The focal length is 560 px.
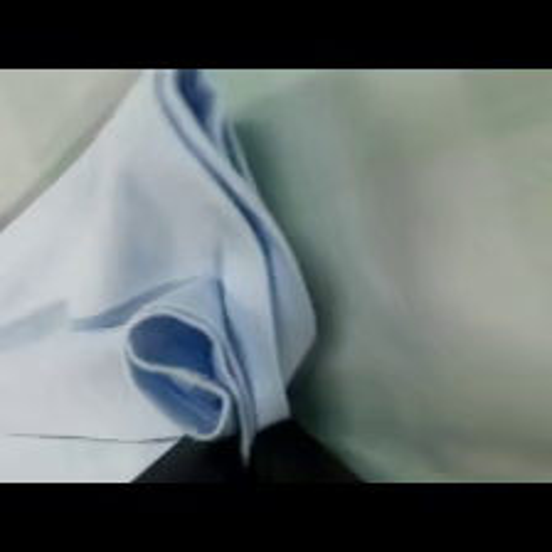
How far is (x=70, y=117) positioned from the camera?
192 millimetres

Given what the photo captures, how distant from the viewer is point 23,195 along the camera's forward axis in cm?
23.1

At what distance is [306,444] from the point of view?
0.500 ft

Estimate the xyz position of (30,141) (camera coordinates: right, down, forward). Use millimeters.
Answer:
(-78, -62, 212)

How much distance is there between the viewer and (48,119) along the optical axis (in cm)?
20.0

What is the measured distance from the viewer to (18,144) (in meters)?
0.217

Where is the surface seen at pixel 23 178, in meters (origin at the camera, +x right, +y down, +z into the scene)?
(-0.086, -0.051, 0.224)

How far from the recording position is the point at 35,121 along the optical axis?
0.205 m

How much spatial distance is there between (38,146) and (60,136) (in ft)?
0.052

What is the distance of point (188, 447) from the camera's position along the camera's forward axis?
150 mm

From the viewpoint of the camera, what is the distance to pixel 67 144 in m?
0.198

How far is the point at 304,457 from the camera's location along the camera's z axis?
144 mm

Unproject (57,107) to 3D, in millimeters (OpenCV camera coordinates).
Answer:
(-62, -68, 194)
